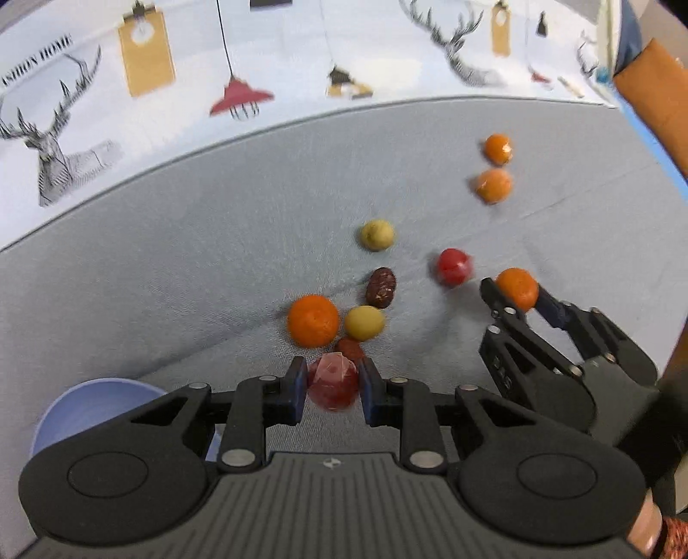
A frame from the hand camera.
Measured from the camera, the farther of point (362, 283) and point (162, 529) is point (362, 283).
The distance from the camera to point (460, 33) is 39 cm.
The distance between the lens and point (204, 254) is 24 cm.
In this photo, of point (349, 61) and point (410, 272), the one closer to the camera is point (410, 272).
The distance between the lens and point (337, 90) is 35 cm.
